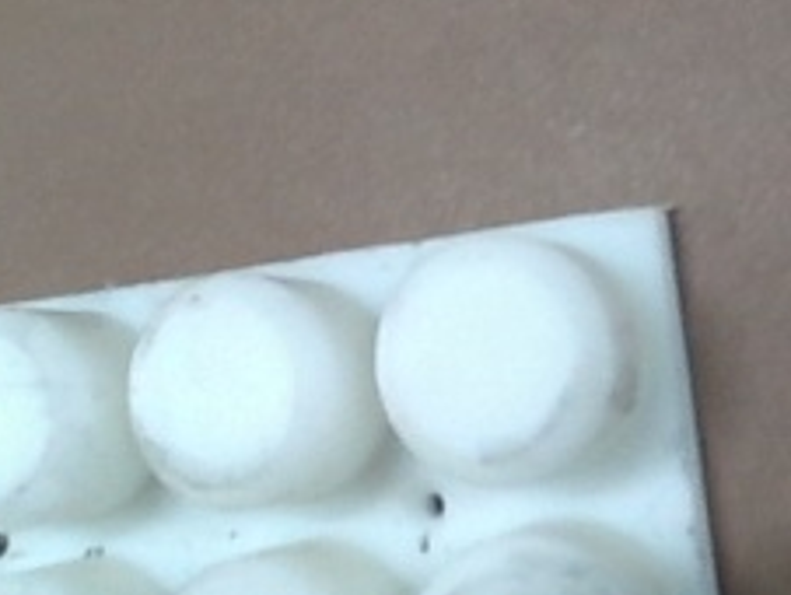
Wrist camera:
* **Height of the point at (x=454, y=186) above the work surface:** 0 millimetres.
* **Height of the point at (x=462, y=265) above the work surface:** 21 millimetres.
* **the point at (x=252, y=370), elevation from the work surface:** 24 millimetres.
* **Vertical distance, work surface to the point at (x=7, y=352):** 25 millimetres.
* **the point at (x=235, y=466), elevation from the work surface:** 24 millimetres.
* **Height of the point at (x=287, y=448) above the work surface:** 23 millimetres.
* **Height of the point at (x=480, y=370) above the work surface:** 22 millimetres.
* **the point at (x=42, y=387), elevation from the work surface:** 24 millimetres.
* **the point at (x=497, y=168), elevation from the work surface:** 0 millimetres.
